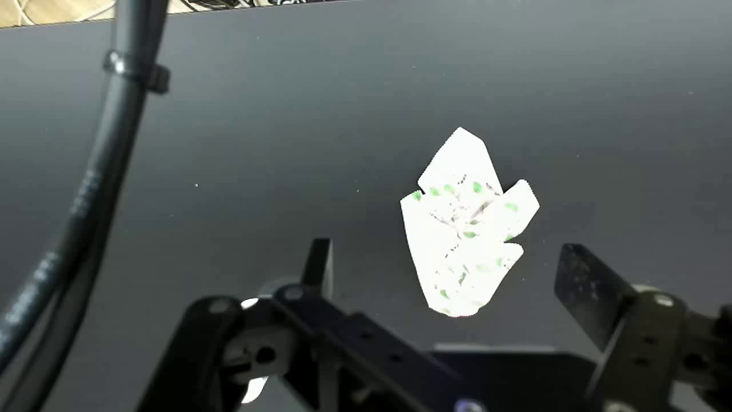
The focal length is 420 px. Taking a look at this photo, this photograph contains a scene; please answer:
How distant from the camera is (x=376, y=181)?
512mm

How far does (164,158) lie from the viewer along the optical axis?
0.508 meters

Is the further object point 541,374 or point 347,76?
point 347,76

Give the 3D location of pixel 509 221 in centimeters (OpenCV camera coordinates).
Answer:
(17.6, 1.7, 52.1)

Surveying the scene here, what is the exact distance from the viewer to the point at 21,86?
19.11 inches

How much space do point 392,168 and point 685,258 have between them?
394 mm

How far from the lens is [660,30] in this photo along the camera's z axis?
45.8 centimetres

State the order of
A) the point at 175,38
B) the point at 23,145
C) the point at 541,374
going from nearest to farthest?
the point at 541,374, the point at 175,38, the point at 23,145

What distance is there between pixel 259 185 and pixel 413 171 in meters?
0.189

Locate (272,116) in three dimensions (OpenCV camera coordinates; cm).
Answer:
(-11.2, -10.8, 49.2)

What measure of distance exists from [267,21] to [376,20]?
4.70 inches

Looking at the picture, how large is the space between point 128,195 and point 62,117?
0.376 ft

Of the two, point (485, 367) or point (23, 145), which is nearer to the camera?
point (485, 367)

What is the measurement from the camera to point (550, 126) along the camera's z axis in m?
0.489

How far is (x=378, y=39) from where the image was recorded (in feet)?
1.527

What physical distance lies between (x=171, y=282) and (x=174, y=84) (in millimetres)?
255

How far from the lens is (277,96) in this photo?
485 mm

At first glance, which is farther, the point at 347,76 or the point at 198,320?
the point at 347,76

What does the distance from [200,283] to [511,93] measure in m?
0.457

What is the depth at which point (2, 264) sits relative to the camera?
21.78 inches

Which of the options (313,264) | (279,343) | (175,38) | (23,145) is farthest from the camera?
(23,145)

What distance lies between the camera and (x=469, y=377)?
86 millimetres

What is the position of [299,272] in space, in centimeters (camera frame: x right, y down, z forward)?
(-9.0, 8.4, 55.1)
